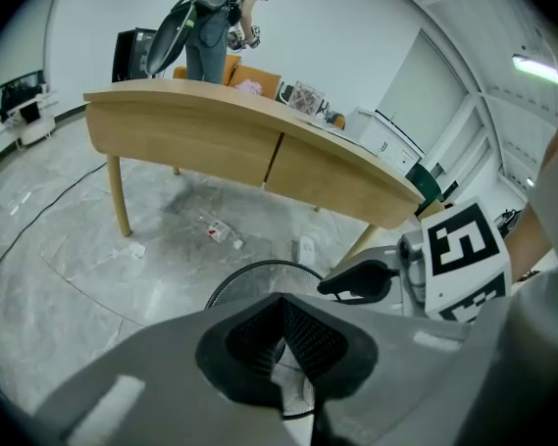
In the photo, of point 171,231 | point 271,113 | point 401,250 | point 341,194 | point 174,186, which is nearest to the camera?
point 401,250

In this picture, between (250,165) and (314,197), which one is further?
(314,197)

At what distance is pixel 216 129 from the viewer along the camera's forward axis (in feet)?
0.612

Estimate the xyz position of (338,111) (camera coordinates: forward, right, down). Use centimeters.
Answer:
(154.9, 76.7, -144.0)

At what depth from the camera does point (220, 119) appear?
17.4cm

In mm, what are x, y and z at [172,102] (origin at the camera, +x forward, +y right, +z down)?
(133, -138, -154)

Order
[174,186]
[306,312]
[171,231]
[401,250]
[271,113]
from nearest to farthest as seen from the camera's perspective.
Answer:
1. [306,312]
2. [401,250]
3. [271,113]
4. [171,231]
5. [174,186]

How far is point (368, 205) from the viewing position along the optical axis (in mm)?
299

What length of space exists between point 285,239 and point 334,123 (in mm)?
1229

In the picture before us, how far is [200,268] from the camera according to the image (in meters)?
0.429

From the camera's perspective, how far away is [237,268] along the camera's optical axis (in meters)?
0.478

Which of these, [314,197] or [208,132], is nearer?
[208,132]

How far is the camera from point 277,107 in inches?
10.99

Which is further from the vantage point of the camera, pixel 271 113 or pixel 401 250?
pixel 271 113

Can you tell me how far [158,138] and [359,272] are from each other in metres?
0.359

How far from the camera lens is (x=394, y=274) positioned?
0.415ft

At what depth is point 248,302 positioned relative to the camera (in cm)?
9.1

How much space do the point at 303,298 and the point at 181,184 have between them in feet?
2.480

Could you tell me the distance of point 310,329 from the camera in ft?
0.244

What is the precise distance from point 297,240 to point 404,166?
201.2 cm

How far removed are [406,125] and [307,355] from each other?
2977 mm

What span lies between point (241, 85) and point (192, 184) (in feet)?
3.823

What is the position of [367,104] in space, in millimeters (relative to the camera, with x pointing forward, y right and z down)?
(1437, 1151, -1551)
